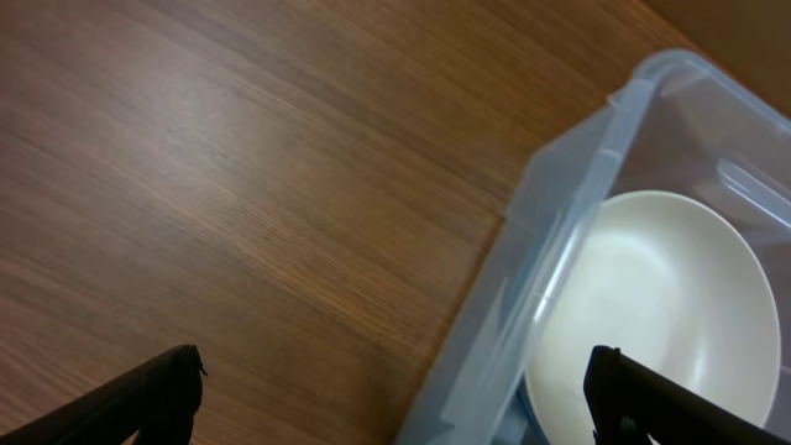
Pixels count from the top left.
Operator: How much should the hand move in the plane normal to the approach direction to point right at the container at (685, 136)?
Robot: That's 0.175 m right and 0.014 m up.
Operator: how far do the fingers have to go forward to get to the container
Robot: I'd say 0.169 m.
